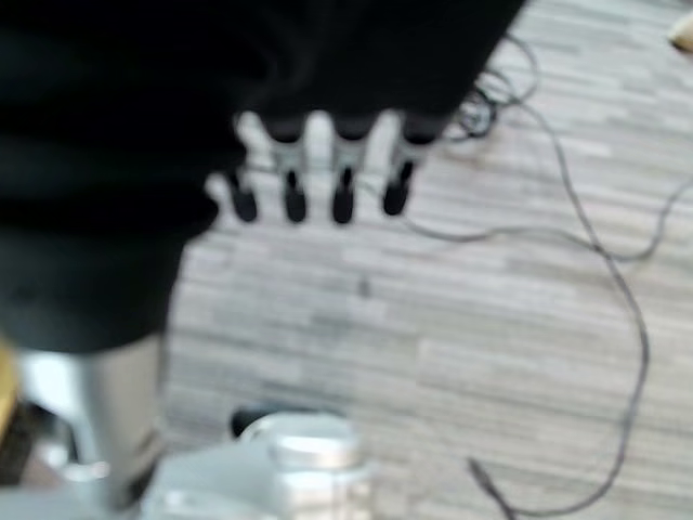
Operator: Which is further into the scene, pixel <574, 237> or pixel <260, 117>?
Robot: Pixel <574, 237>.
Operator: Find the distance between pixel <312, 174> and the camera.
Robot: It's about 0.572 metres away.
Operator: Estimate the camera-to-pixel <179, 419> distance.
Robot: Roughly 0.430 metres.
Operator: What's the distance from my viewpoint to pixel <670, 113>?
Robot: 0.614 metres, roughly.
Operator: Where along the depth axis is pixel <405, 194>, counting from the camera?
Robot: It's roughly 0.141 metres from the lens.
